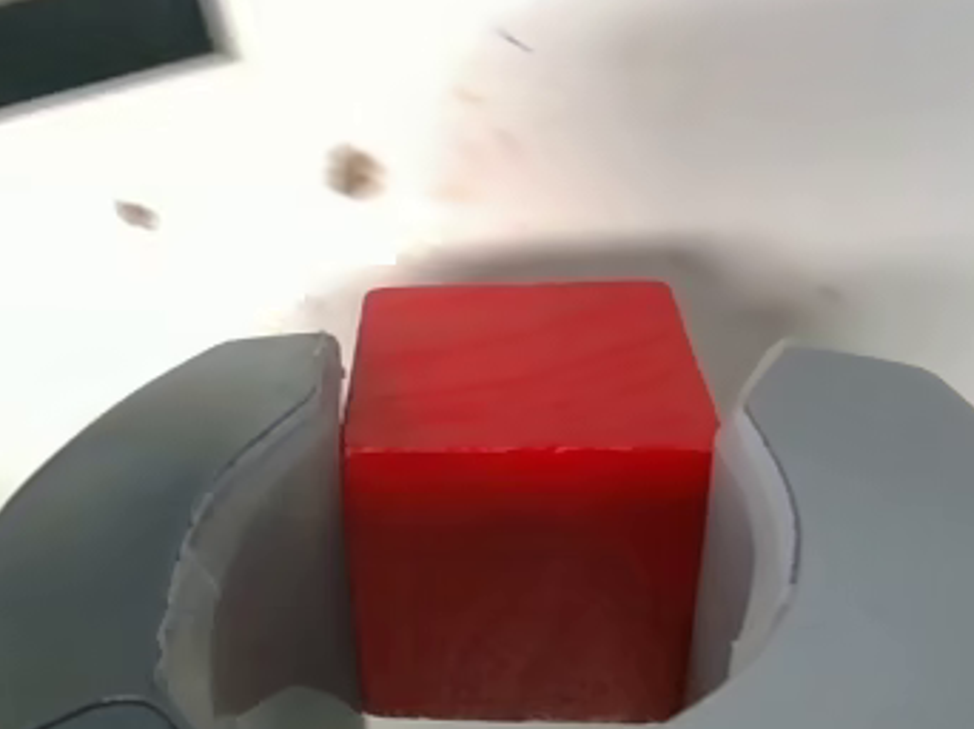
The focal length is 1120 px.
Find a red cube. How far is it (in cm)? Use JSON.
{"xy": [479, 559], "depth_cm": 12.1}
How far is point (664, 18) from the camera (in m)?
0.165
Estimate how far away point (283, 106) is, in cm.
17.8
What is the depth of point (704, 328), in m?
0.189
